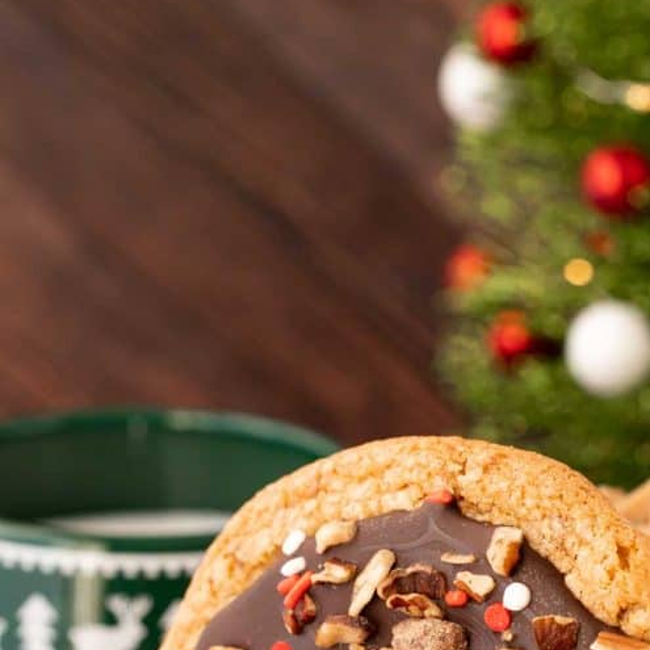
I'm curious how wide the white ornament seen at x=609, y=347 is. I need it in inches. Format: JSON
Answer:
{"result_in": 0.8}
How far away does the white ornament seen at x=609, y=347 sit from the point where this was shot (inches)? Format: JSON
Answer:
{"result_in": 19.3}
